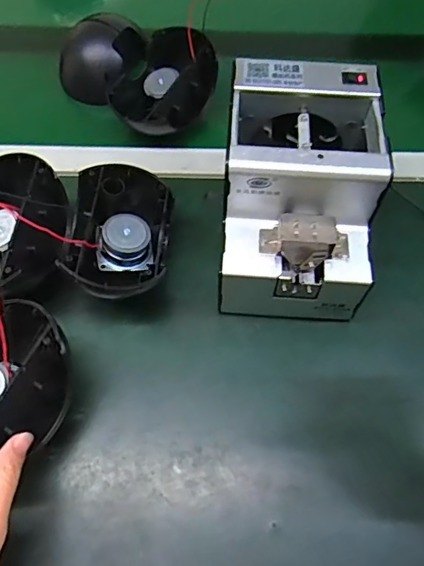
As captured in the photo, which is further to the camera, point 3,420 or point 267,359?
point 267,359

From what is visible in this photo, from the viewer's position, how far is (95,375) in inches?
17.18

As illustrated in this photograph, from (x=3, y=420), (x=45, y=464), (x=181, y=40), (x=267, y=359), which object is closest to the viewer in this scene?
(x=3, y=420)

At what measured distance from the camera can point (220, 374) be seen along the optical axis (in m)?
0.437

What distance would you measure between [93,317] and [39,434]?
0.424 feet

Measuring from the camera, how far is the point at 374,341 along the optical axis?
0.451 m

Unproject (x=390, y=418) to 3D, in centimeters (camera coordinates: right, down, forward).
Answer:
(15.5, 11.7, 42.5)

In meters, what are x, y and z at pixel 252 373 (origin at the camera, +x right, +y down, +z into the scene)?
(0.037, 0.081, 0.438)

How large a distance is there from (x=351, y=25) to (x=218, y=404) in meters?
1.020

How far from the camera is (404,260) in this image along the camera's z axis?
0.477 m

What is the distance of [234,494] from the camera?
387mm

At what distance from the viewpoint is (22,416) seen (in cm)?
35.9

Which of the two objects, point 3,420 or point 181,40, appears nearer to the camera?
point 3,420

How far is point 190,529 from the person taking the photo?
0.375 metres

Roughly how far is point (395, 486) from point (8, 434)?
0.304m

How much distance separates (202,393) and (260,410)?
0.052 meters

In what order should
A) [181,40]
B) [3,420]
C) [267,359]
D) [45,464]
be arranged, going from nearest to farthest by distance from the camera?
[3,420]
[45,464]
[267,359]
[181,40]

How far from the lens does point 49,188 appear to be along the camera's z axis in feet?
1.432

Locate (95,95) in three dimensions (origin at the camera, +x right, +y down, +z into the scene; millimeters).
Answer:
(-141, -225, 582)

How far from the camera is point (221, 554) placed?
1.209 ft

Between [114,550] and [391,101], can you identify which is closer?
[114,550]

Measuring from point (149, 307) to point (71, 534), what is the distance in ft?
0.646

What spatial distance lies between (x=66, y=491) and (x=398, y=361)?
303mm
